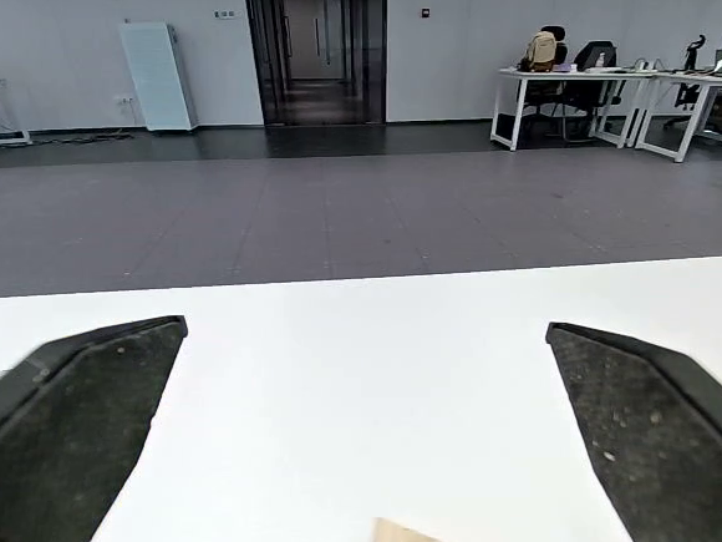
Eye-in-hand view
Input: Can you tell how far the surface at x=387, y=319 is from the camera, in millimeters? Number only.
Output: 316
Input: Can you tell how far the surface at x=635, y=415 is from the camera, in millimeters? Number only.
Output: 66
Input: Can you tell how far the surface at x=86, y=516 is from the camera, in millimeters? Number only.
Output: 63
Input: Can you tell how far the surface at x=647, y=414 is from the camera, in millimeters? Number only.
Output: 63
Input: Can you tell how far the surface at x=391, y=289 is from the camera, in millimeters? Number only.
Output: 356
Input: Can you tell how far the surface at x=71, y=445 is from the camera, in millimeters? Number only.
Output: 61
